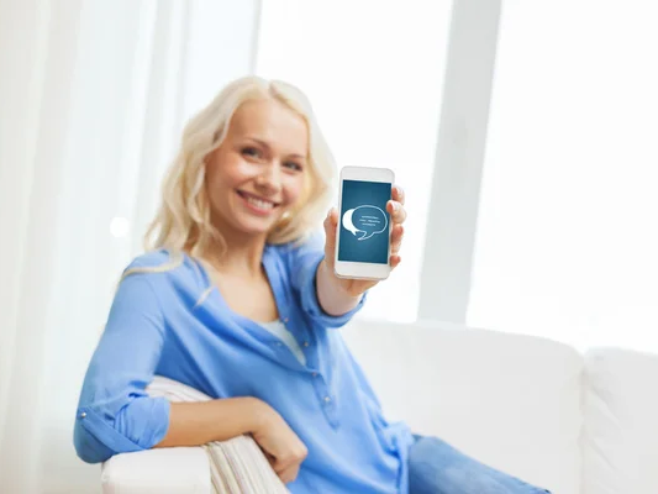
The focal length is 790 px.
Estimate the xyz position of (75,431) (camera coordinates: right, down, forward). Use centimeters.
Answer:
(-39, 28, 120)

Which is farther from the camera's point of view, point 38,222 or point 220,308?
point 38,222

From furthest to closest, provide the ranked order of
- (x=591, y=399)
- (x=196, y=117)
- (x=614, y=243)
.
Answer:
(x=614, y=243) > (x=591, y=399) > (x=196, y=117)

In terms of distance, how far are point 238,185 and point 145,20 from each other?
32.3 inches

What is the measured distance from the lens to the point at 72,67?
197cm

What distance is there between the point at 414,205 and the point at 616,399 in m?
0.78

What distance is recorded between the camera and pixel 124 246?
2018mm

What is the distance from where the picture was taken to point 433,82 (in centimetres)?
228

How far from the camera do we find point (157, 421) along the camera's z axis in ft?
3.91

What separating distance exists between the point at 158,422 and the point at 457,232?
50.8 inches

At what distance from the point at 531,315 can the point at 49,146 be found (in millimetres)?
1373

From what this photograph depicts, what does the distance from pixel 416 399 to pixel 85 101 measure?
1100mm

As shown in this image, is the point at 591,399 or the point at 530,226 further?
the point at 530,226

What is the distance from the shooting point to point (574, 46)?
2245mm

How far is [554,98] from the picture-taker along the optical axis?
2.25 metres

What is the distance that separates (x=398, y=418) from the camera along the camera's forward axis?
170 centimetres

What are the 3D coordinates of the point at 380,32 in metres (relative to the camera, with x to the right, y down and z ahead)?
(0.15, -0.61, 2.25)

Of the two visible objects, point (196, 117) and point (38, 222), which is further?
point (38, 222)

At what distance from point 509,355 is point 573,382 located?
162 millimetres

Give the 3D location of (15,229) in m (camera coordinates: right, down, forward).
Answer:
(-0.77, -0.04, 1.93)

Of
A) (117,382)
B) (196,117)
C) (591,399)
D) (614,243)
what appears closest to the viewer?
(117,382)

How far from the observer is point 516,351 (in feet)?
5.87

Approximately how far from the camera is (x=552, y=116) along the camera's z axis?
7.38 ft
